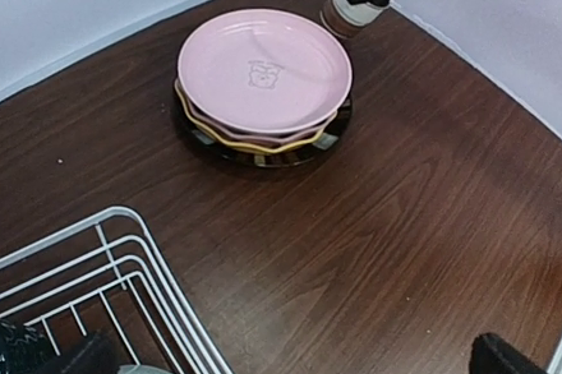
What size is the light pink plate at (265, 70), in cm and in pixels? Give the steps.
True size ≈ 19.6 cm
Edges: (179, 71), (350, 71)
Apparent size = 350 − 179 = 171 px
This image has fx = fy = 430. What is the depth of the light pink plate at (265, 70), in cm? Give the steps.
Distance = focal length × true size ÷ apparent size = 430 × 19.6 ÷ 171 = 49.3 cm
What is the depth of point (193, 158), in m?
0.479
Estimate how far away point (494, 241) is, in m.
0.483
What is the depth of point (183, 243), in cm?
41.7
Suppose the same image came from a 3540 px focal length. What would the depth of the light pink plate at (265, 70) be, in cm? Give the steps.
Distance = focal length × true size ÷ apparent size = 3540 × 19.6 ÷ 171 = 405.8 cm
